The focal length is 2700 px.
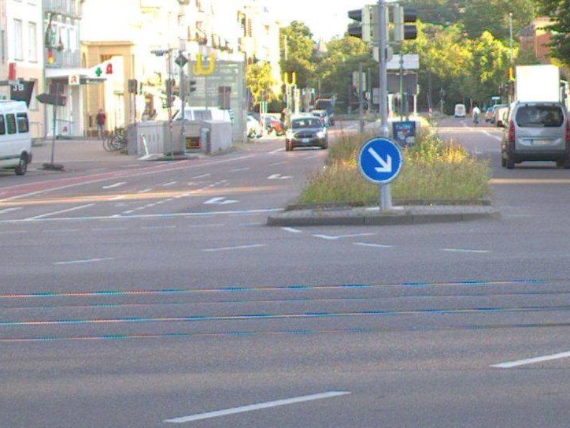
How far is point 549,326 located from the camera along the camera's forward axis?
718 inches

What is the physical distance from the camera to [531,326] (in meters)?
18.3

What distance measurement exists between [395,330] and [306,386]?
146 inches

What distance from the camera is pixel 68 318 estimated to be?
65.7 ft

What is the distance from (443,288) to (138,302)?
99.8 inches

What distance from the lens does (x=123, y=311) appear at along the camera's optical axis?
67.4 ft

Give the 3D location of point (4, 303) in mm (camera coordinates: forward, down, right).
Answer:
(21933, 713, -2258)

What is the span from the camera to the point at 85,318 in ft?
65.8

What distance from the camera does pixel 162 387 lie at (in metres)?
14.9

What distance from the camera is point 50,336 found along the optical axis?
18.6m

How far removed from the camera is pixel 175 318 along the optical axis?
19.9 metres

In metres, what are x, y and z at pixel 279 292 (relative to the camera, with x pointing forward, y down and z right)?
(22.12, 0.64, -0.04)

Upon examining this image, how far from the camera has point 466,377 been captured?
1520 centimetres

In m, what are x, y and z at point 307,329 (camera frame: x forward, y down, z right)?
(18.66, 0.79, 0.16)

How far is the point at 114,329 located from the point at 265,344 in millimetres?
1812
